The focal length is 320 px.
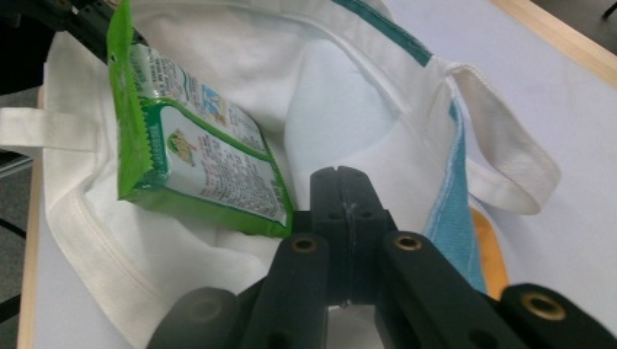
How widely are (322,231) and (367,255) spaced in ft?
0.042

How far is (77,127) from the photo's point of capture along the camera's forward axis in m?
0.213

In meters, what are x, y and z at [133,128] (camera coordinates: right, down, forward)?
(-0.076, -0.020, 0.137)

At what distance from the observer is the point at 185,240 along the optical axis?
157 millimetres

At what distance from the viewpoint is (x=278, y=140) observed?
10.27 inches

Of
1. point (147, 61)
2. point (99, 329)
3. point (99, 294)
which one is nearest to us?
point (99, 294)

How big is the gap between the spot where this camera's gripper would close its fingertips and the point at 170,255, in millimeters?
89

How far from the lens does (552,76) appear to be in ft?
0.973

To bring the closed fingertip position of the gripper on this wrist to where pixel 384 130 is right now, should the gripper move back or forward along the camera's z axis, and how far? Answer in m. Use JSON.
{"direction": "forward", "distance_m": 0.073}

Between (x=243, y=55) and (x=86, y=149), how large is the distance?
0.129m

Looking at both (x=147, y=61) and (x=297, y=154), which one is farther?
(x=297, y=154)

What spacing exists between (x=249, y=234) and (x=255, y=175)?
1.57 inches

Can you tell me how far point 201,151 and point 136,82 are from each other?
48mm

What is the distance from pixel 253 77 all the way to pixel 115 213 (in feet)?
0.467

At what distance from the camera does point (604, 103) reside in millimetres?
274

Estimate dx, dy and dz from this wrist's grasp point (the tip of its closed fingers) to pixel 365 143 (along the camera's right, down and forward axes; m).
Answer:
(0.025, -0.025, 0.075)

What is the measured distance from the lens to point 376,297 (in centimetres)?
7.9

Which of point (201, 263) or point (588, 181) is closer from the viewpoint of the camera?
point (201, 263)

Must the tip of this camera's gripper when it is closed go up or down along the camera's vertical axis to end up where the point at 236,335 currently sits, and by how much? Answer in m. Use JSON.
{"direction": "down", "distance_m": 0.020}

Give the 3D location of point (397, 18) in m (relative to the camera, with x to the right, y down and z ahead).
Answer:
(0.105, -0.183, 0.369)

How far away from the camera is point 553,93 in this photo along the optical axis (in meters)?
0.285

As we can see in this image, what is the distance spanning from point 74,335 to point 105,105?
0.157 metres

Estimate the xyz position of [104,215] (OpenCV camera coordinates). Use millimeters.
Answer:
(-103, 21, 159)

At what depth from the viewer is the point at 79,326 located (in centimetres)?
20.7

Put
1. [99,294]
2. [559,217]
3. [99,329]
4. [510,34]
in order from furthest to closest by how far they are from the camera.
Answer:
1. [510,34]
2. [559,217]
3. [99,329]
4. [99,294]

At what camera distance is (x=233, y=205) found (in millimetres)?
186

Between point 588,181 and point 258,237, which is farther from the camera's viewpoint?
point 588,181
